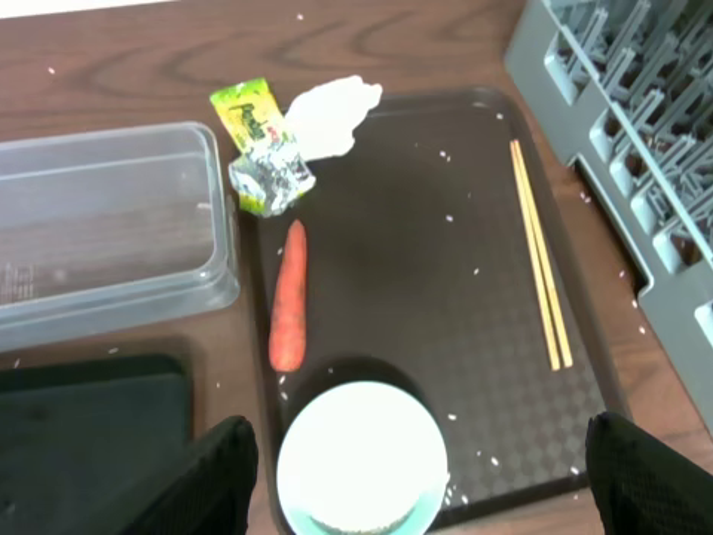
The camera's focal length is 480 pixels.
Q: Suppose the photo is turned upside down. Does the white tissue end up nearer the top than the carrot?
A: No.
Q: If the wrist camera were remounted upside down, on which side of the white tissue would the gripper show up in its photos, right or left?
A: Left.
